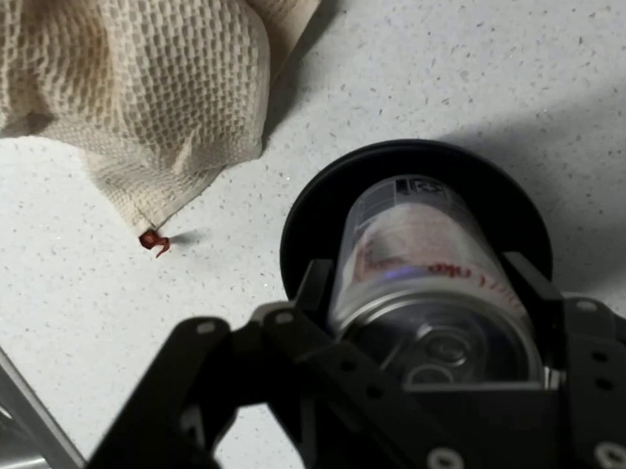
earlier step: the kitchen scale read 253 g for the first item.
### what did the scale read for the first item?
it read 253 g.

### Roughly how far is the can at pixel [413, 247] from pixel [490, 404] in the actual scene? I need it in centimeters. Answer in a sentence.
The vector from the can at pixel [413, 247] to pixel [490, 404] has a length of 5.5 centimetres.

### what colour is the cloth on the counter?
beige

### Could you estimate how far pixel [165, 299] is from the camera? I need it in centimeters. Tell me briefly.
The depth of pixel [165, 299] is 32.9 centimetres.

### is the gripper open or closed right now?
it's partly open, with its fingers on either side of the can.

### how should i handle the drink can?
grip it gently around the sides so the thin metal doesn't dent.

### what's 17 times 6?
17 times 6 is 102.

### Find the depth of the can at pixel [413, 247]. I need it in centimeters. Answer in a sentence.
By my estimate, the can at pixel [413, 247] is 13.8 centimetres from the camera.

